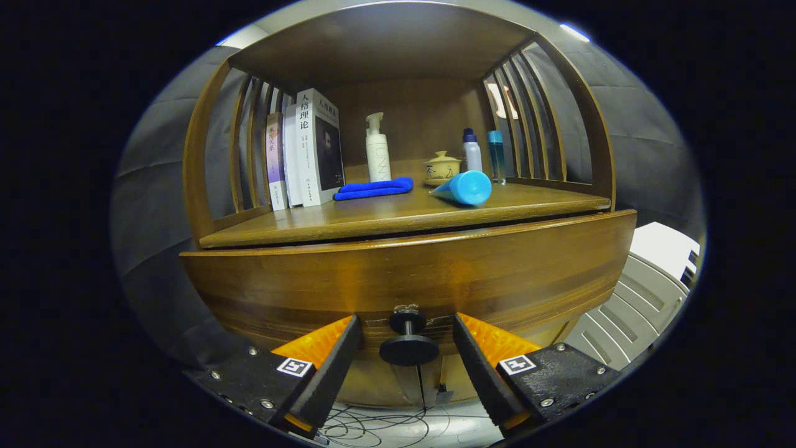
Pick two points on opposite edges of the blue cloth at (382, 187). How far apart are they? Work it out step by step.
Actual size: about 13.8 cm
Edges: (335, 193), (413, 184)
Apparent size = sqrt((413 - 335)^2 + (193 - 184)^2) = 79 px
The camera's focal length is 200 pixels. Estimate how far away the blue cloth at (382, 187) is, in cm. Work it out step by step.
Distance = focal length * actual size / apparent size = 200 * 13.8 / 79 = 34.9 cm
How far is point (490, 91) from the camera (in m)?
0.376
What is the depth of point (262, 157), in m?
0.303
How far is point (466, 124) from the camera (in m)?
0.438
